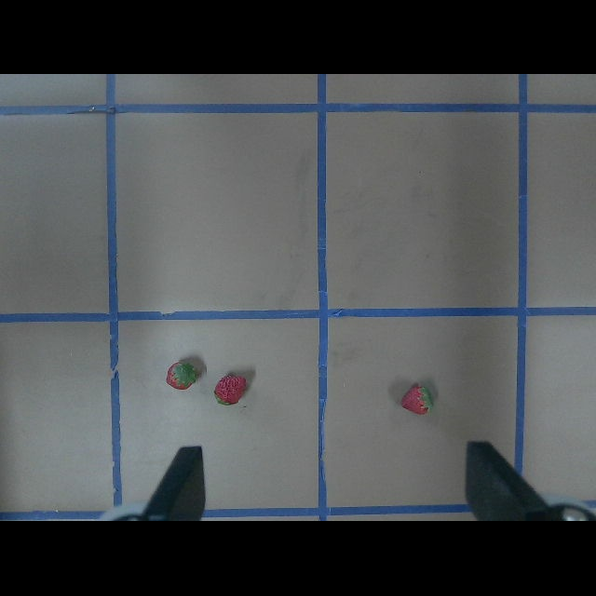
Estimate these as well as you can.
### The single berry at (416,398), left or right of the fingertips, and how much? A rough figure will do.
right 0.12 meters

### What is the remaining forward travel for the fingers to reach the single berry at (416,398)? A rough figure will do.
approximately 0.33 meters

